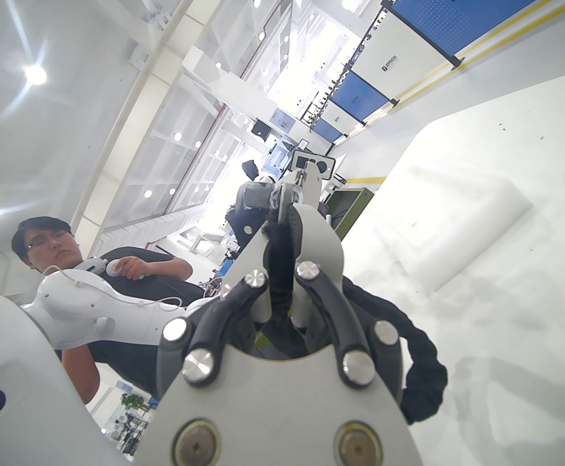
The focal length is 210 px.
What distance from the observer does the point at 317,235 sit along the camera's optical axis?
0.110 metres

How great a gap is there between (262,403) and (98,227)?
5.955 m

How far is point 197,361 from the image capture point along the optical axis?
6.3 centimetres

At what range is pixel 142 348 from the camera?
0.731 m

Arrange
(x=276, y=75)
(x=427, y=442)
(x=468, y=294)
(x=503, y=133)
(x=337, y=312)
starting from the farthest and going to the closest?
(x=276, y=75)
(x=503, y=133)
(x=468, y=294)
(x=427, y=442)
(x=337, y=312)

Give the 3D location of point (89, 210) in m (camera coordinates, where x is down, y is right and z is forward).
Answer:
(-0.320, -4.167, 4.438)

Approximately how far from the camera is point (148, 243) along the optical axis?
239.71 inches

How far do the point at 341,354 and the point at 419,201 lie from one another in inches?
16.82

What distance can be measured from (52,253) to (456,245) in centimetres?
121.3

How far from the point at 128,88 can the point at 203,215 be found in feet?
14.191

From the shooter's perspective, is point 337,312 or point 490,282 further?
point 490,282

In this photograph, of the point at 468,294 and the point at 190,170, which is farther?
the point at 190,170

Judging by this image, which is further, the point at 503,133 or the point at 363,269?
the point at 363,269

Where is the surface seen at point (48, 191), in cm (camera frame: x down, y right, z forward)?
(-61.9, -426.1, 359.9)

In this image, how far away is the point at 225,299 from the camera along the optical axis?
3.32 inches

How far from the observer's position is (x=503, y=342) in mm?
185

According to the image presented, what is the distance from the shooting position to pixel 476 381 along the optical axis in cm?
18.7

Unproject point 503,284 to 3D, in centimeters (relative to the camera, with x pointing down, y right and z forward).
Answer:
(6.5, 24.3, 21.3)

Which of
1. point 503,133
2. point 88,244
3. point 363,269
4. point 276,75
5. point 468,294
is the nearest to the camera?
point 468,294

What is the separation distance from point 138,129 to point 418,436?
5.571 meters

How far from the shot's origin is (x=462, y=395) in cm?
19.2

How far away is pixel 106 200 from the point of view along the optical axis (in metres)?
4.415

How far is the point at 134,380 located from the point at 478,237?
1083 mm
